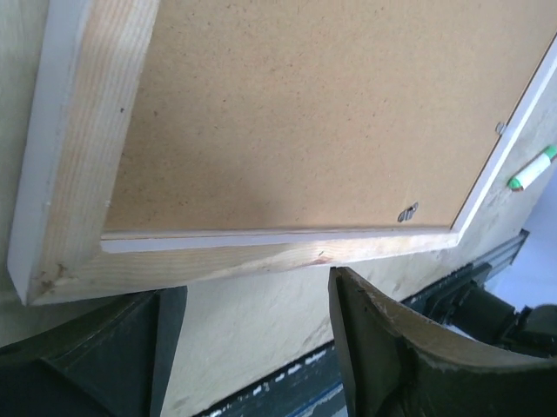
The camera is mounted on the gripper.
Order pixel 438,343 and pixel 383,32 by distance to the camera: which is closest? pixel 438,343
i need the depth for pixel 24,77 approximately 3.4 inches
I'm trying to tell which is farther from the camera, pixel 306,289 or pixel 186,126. pixel 306,289
